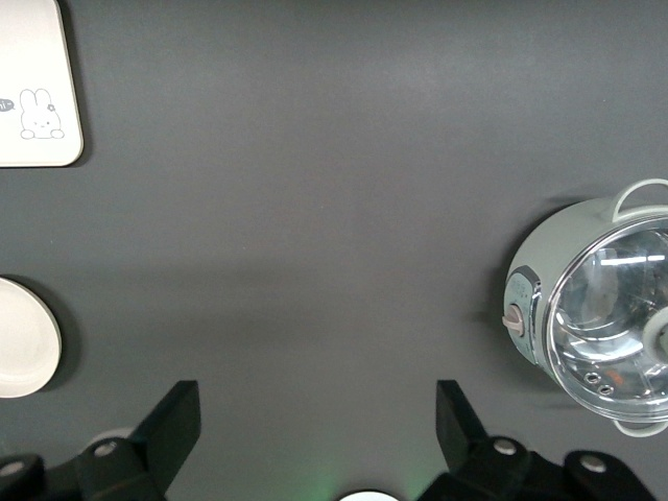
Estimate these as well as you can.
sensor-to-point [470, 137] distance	52.3cm.
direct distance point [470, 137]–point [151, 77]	42.0cm.
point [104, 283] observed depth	59.4cm.
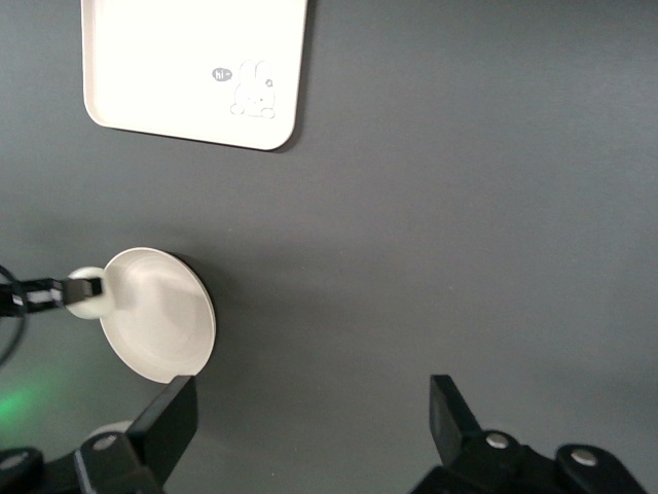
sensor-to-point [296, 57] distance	44.2cm.
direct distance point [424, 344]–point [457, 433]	36.6cm.
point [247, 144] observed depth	48.1cm.
